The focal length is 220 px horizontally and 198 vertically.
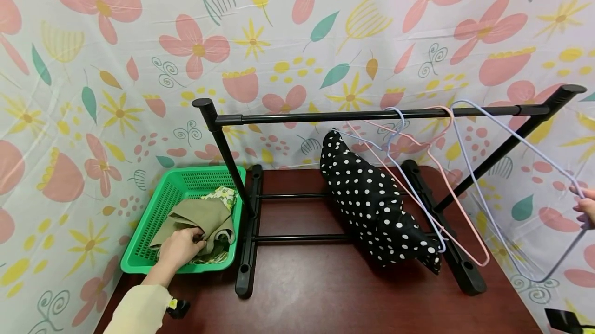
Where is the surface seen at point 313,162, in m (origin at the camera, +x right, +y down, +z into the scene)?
(0.091, -0.021, 0.813)

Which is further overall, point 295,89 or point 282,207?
point 282,207

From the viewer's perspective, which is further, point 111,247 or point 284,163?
point 284,163

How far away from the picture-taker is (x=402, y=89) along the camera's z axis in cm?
54.9

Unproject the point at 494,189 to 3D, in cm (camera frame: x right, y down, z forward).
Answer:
(58.2, 7.0, 62.7)

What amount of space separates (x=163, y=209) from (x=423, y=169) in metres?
0.884

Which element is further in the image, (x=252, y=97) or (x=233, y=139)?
(x=233, y=139)

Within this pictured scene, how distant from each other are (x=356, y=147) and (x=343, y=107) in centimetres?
20.1

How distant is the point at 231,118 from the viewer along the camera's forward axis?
36.9cm

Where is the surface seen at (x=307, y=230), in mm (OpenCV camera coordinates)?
(56, 216, 674)

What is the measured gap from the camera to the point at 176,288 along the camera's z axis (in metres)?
0.575

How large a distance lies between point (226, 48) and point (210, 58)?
0.052 meters

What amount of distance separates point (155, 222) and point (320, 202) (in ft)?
1.653

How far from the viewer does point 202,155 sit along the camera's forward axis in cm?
79.2

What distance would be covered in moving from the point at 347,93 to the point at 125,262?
2.336 ft

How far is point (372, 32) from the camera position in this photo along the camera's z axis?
0.445m

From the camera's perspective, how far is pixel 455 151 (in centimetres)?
75.4

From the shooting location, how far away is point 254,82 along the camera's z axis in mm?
533

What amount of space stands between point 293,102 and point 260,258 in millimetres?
488

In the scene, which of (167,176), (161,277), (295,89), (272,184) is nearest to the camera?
(161,277)

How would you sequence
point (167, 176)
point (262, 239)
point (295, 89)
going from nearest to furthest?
point (295, 89) < point (262, 239) < point (167, 176)

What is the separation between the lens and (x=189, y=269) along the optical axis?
0.505m

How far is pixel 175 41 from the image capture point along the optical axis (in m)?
0.476
